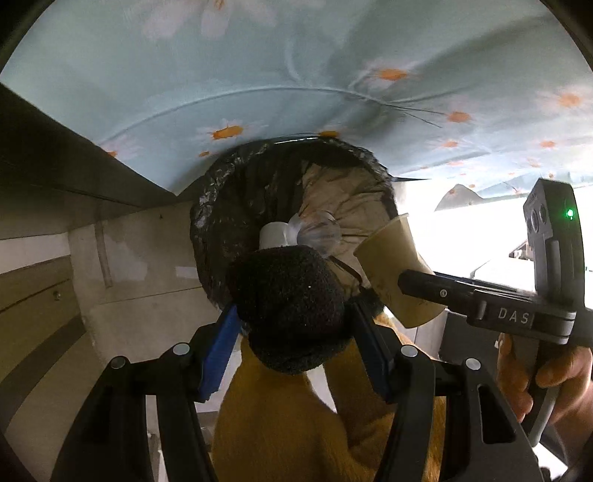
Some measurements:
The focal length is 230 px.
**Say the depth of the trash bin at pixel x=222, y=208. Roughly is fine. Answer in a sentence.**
The trash bin at pixel x=222, y=208 has a depth from the camera of 22 cm.

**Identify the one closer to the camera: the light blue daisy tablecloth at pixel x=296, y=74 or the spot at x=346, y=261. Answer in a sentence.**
Between the light blue daisy tablecloth at pixel x=296, y=74 and the spot at x=346, y=261, the lens is nearest to the light blue daisy tablecloth at pixel x=296, y=74.

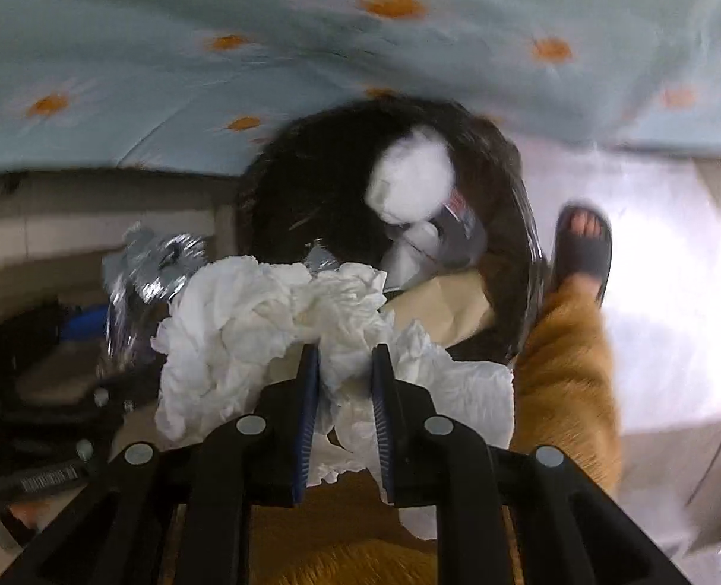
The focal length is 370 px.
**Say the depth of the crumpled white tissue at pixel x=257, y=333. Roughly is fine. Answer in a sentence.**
The crumpled white tissue at pixel x=257, y=333 has a depth from the camera of 11 cm.

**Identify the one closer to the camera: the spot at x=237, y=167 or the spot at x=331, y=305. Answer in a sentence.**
Between the spot at x=237, y=167 and the spot at x=331, y=305, the lens is nearest to the spot at x=331, y=305.

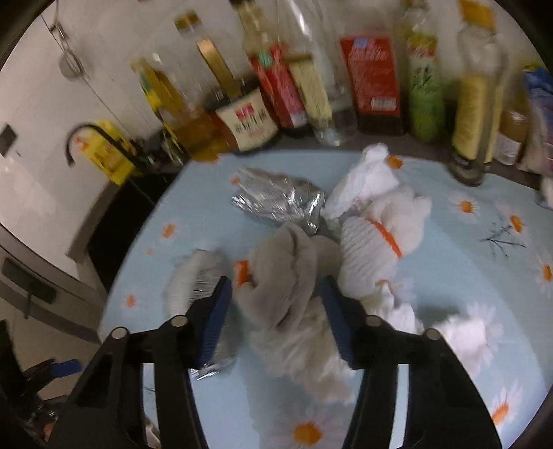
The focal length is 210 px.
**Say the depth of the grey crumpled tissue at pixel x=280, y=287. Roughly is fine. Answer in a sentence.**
The grey crumpled tissue at pixel x=280, y=287 has a depth from the camera of 14 cm.

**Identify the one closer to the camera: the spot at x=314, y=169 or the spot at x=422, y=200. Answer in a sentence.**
Between the spot at x=314, y=169 and the spot at x=422, y=200, the lens is nearest to the spot at x=422, y=200.

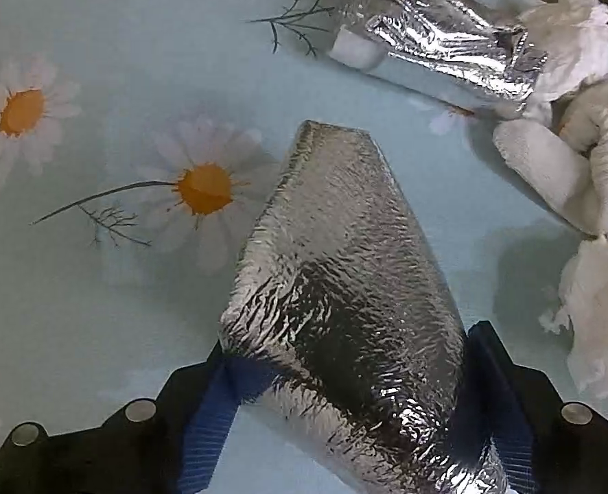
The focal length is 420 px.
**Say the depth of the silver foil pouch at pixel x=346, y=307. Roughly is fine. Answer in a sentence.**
The silver foil pouch at pixel x=346, y=307 has a depth from the camera of 9 cm.

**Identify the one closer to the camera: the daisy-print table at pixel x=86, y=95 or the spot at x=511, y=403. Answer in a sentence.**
Between the daisy-print table at pixel x=86, y=95 and the spot at x=511, y=403, the lens is nearest to the spot at x=511, y=403.

